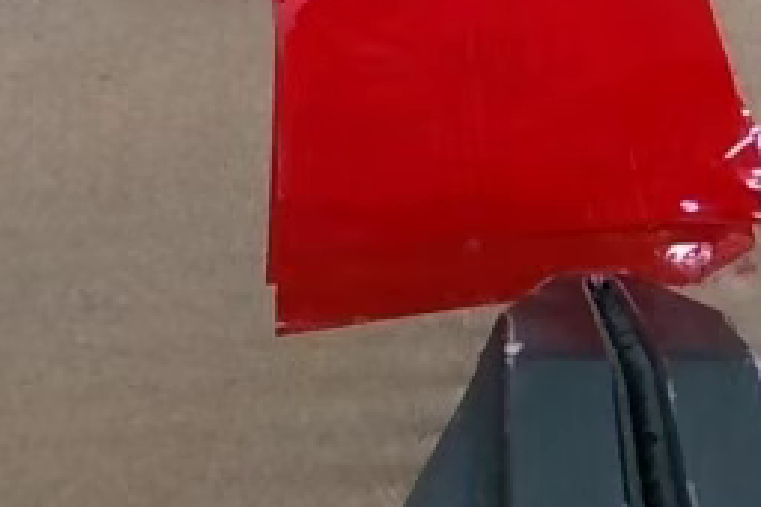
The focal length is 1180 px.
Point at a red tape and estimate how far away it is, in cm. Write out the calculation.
Pixel: (499, 120)
Edge pixels: (275, 145), (734, 88)
Size in pixels = √((734 - 275)² + (145 - 88)²) = 463 px
Physical size ≈ 4.7 cm
Distance = focal length · physical size / size in pixels = 1180 · 4.7 / 463 = 12.0 cm
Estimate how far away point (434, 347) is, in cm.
10.4
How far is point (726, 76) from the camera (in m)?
0.125
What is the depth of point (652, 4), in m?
0.131
